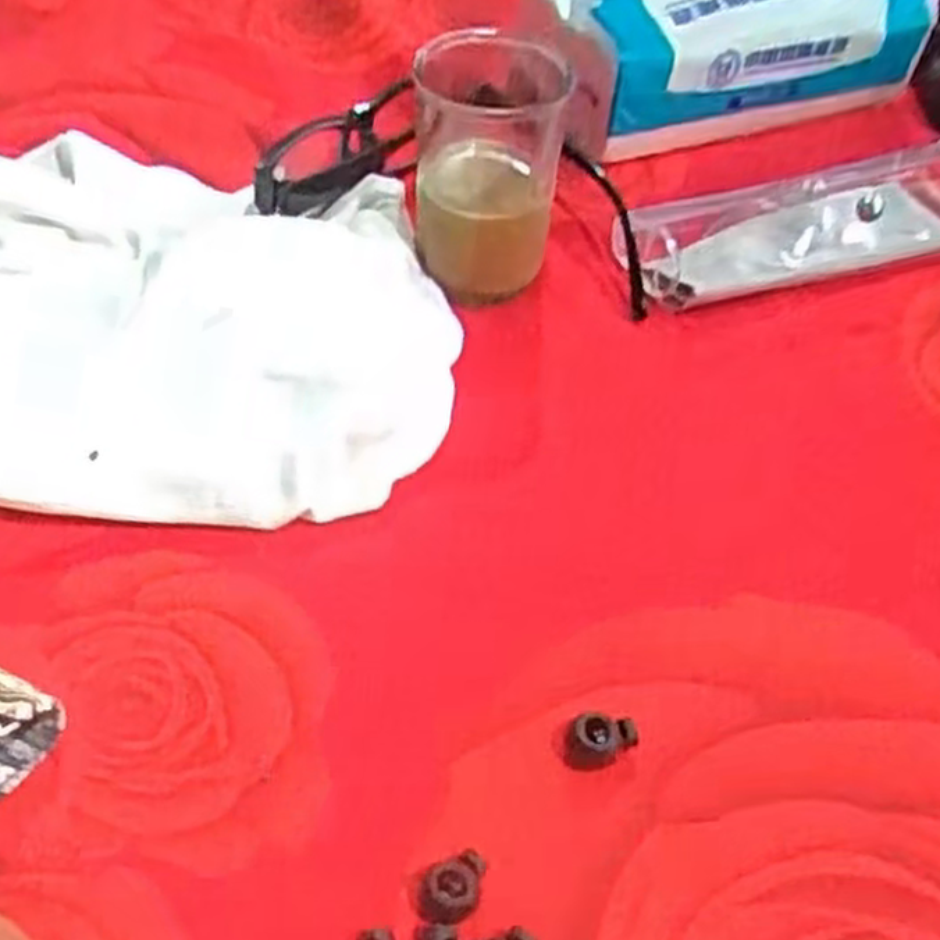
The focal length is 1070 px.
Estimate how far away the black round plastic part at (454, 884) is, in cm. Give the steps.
Edge pixels: (451, 856), (451, 928)
True size: about 1.8 cm
Size in pixels = 928 - 856 = 72 px
Distance from the camera = focal length * true size / size in pixels = 1070 * 1.8 / 72 = 26.8 cm
